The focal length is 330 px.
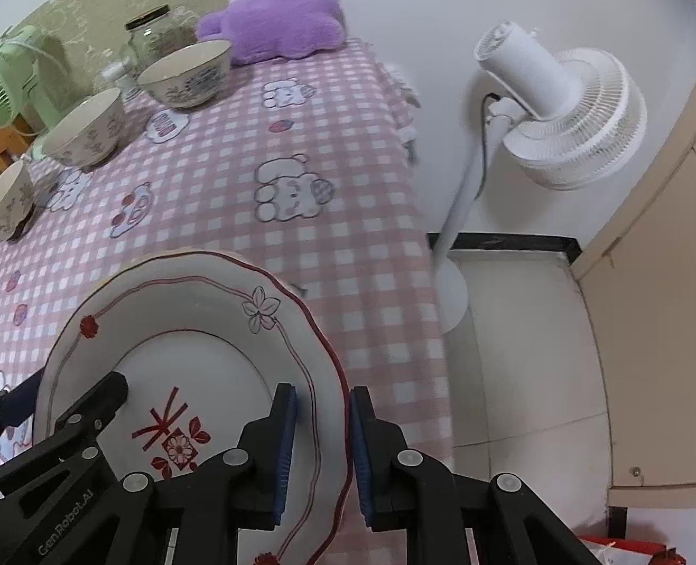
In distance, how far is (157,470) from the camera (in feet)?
0.390

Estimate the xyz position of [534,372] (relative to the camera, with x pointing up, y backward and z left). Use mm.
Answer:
(-267, -882, -597)

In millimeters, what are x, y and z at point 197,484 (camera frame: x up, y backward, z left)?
(-46, -59, 34)

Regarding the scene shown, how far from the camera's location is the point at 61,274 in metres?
0.227

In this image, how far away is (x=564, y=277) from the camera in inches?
40.74

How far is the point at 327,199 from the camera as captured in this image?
24.8 cm

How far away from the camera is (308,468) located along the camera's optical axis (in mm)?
98

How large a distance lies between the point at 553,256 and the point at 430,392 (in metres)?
1.183

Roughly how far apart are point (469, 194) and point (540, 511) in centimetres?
63.1

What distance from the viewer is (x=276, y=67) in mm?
380

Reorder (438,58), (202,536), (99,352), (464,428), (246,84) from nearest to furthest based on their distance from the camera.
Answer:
(202,536) → (99,352) → (246,84) → (438,58) → (464,428)

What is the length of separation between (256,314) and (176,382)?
2.17 inches

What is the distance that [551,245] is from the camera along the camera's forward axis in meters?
1.049

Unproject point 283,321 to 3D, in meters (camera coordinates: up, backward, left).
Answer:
(-0.015, -0.126, 0.025)

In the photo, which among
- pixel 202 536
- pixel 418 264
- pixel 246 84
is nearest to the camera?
pixel 202 536

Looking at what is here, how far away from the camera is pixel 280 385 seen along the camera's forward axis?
111 millimetres

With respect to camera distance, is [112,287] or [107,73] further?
[107,73]

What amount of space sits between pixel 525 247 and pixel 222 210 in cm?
111.8

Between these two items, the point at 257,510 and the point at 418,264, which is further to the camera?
the point at 418,264

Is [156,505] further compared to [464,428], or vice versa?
[464,428]

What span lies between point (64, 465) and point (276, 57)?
529 mm

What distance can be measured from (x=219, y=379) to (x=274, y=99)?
1.083ft

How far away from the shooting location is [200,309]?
14.1 centimetres
